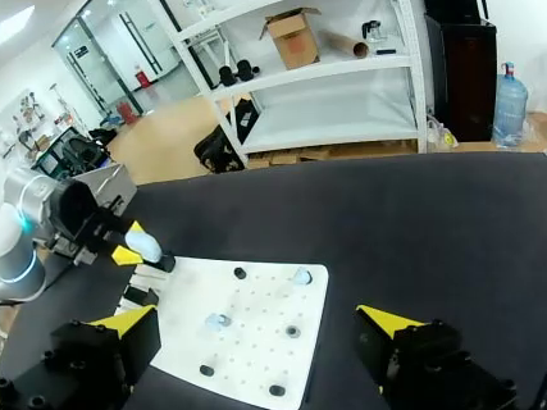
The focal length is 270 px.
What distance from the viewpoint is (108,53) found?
10.376ft

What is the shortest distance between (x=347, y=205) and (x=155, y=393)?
1.102 ft

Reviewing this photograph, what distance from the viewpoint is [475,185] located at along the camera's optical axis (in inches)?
11.12

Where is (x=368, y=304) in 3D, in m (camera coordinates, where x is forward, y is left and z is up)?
(0.244, -0.094, -0.097)

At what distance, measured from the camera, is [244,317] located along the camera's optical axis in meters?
0.275

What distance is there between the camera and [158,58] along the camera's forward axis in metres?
3.262

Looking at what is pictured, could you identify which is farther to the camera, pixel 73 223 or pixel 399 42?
pixel 399 42

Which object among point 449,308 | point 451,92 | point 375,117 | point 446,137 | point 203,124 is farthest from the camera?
point 203,124

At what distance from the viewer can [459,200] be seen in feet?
0.916

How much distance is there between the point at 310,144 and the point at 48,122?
423.0 centimetres

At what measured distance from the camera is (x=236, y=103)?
2.256 m

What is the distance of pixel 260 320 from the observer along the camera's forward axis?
26.7 centimetres

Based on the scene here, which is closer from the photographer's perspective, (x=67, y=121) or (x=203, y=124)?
(x=203, y=124)

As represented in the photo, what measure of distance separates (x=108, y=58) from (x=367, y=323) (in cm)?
471.8

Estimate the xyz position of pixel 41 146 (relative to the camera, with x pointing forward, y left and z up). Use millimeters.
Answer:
(3007, 3597, 970)

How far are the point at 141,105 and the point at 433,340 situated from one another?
4.742 m

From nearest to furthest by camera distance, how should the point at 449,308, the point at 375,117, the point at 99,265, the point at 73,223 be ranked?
1. the point at 449,308
2. the point at 73,223
3. the point at 99,265
4. the point at 375,117

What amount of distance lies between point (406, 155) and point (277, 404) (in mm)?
357

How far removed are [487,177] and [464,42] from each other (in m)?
1.132

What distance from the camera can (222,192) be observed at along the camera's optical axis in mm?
451

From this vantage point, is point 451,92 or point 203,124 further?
point 203,124

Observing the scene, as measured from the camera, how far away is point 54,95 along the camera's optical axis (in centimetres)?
300.7

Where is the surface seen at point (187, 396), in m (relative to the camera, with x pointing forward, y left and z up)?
(0.229, 0.092, -0.207)
